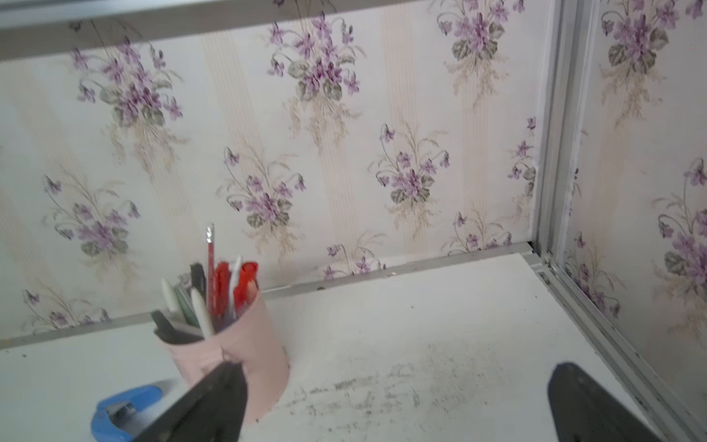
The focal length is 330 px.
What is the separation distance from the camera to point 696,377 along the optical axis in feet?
0.962

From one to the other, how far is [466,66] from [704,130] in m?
0.250

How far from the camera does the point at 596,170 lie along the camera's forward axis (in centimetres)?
38.0

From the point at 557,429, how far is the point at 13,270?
0.682 m

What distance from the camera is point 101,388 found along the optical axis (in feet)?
1.407

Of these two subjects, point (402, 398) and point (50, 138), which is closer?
point (402, 398)

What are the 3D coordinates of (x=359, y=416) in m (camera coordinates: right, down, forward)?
(0.009, 0.177, 0.335)

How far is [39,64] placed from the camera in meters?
0.395

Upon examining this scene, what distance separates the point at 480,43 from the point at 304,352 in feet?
1.382

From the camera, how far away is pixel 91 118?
0.425 meters

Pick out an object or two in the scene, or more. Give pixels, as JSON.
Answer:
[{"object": "pink cup", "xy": [245, 359]}]

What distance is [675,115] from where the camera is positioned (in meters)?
0.268

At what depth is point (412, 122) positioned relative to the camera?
43.5cm

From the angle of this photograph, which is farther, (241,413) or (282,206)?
(282,206)

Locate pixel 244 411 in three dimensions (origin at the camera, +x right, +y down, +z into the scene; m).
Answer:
(-0.033, 0.055, 0.111)

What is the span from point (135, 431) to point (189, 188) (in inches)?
10.19

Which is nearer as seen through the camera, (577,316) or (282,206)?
(577,316)

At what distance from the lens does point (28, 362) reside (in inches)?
19.26
